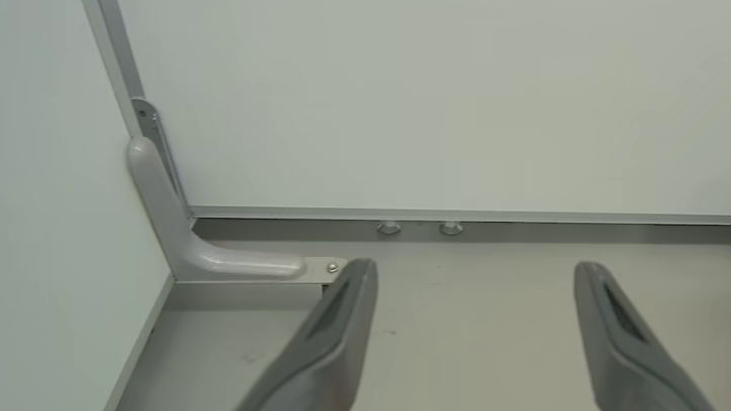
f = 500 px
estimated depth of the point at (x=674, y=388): 6.6 cm
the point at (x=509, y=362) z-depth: 60.2 cm
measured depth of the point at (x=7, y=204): 38.1 cm
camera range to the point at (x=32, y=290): 40.3 cm
